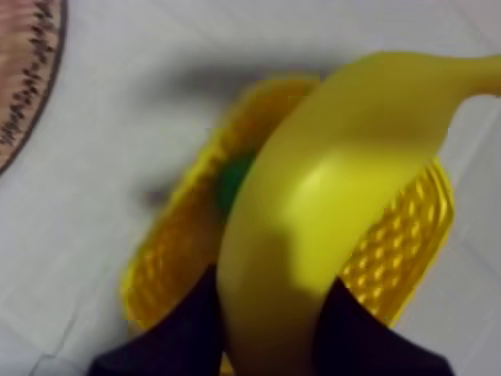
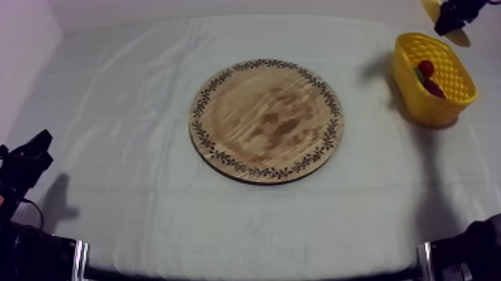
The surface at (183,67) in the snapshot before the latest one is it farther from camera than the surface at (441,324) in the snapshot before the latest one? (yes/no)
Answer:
no
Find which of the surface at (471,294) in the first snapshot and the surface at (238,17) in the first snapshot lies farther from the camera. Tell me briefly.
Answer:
I'd go with the surface at (471,294) in the first snapshot.
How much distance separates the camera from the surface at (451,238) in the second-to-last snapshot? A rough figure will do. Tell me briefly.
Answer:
Close to 14 inches.
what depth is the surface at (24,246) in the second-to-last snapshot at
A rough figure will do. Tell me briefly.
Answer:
The camera is 12 inches from the surface at (24,246) in the second-to-last snapshot.
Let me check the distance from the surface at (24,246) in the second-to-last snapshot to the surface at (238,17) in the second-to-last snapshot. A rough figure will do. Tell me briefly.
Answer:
The distance is about 11 inches.
